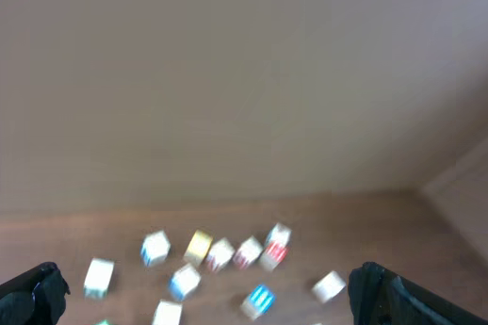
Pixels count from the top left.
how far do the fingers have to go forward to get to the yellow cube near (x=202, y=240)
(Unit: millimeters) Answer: 308 millimeters in the pointing direction.
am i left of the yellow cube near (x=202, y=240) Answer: no
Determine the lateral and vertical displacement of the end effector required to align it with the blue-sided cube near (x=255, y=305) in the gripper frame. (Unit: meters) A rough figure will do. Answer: It's 0.06 meters right and 0.30 meters down.
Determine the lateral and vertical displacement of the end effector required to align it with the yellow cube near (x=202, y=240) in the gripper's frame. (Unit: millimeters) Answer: Move 15 millimeters left and 235 millimeters down.
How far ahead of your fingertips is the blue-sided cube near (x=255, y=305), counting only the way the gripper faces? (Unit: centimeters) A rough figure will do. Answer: That'd be 24 centimeters.
